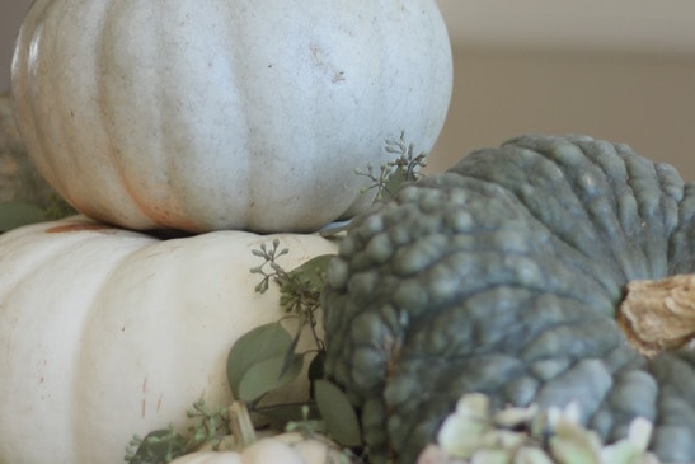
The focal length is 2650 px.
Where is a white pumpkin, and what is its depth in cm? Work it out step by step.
Location: (230, 79)
Edge pixels: (15, 101), (449, 54)
Size in the image = √((449 − 15)² + (101 − 54)²) = 437 px
Real size ≈ 26.5 cm
Depth = focal length × real size ÷ size in the image = 2650 × 26.5 ÷ 437 = 160.7 cm
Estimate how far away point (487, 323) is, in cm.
135.9
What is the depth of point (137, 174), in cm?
160.6
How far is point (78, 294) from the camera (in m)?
1.55
